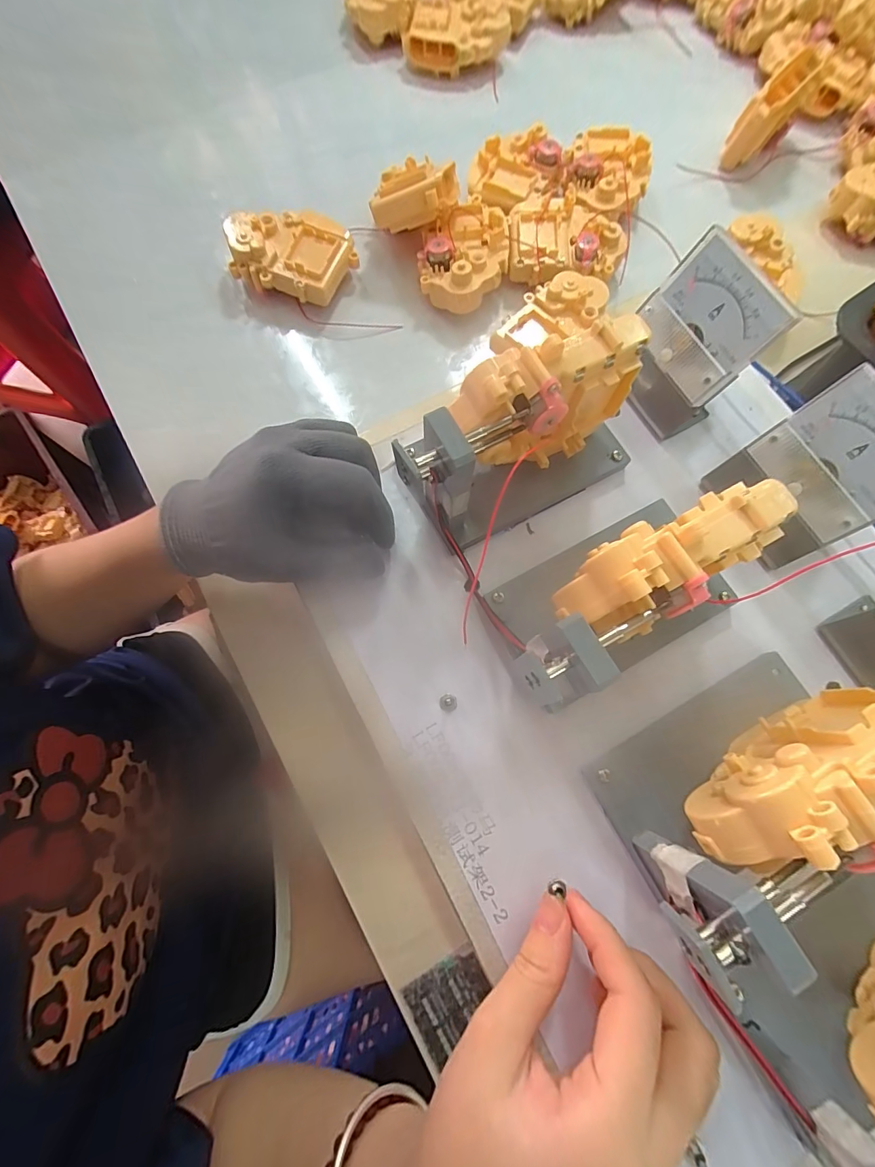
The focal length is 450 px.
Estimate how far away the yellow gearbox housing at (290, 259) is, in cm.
37.4
